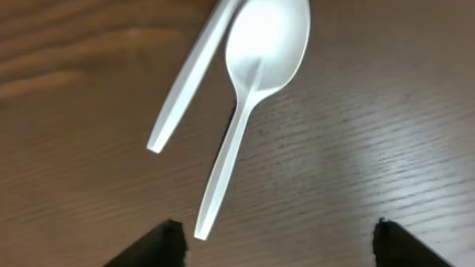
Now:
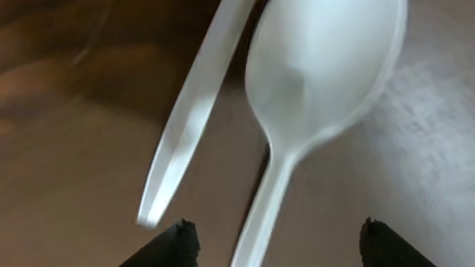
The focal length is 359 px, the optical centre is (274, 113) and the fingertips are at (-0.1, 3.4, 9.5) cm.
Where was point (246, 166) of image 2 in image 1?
[221, 115]
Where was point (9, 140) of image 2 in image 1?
[78, 83]
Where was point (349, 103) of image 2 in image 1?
[284, 77]
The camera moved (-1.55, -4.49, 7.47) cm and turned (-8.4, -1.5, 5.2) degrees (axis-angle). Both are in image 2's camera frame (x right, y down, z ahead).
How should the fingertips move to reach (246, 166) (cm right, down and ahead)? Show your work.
In image 1: (221, 115)
Lens distortion: small
With the camera's turn undone = (221, 115) rotated by (8.4, 1.5, -5.2) degrees = (228, 67)
Shift in y = 67 − 166 = -99 px
Pixels from centre = 67 − 113 = -46 px
Depth = (focal length × move down − pixels from centre × move ahead) ÷ shift = (359 × (-4.49) − (-46) × 7.47) ÷ (-99) = (-1611.91 − (-343.62)) ÷ (-99) = -1268.29 ÷ (-99) = 12.8 cm
Right of the camera = (x − centre x) × depth ÷ focal length = (246 − 274) × 12.8 ÷ 359 = -1.0 cm
Down from the camera = (y − centre y) × depth ÷ focal length = (166 − 113) × 12.8 ÷ 359 = 1.9 cm
From the fingertips = (right, down, depth) − fingertips = (-1.0, 1.9, 12.8) − (-0.1, 3.4, 9.5) = (-0.9, -1.5, 3.3) cm
Between the fingers? no
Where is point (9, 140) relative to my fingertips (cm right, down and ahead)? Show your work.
In image 1: (78, 83)
Lens distortion: small
With the camera's turn undone = (78, 83) rotated by (8.4, 1.5, -5.2) degrees = (82, 48)
Shift in y = 48 − 140 = -92 px
Pixels from centre = 48 − 113 = -65 px
Depth = (focal length × move down − pixels from centre × move ahead) ÷ shift = (359 × (-4.49) − (-65) × 7.47) ÷ (-92) = (-1611.91 − (-485.55)) ÷ (-92) = -1126.36 ÷ (-92) = 12.2 cm
Right of the camera = (x − centre x) × depth ÷ focal length = (9 − 274) × 12.2 ÷ 359 = -9.0 cm
Down from the camera = (y − centre y) × depth ÷ focal length = (140 − 113) × 12.2 ÷ 359 = 0.9 cm
From the fingertips = (right, down, depth) − fingertips = (-9.0, 0.9, 12.2) − (-0.1, 3.4, 9.5) = (-8.9, -2.5, 2.7) cm
Between the fingers? no
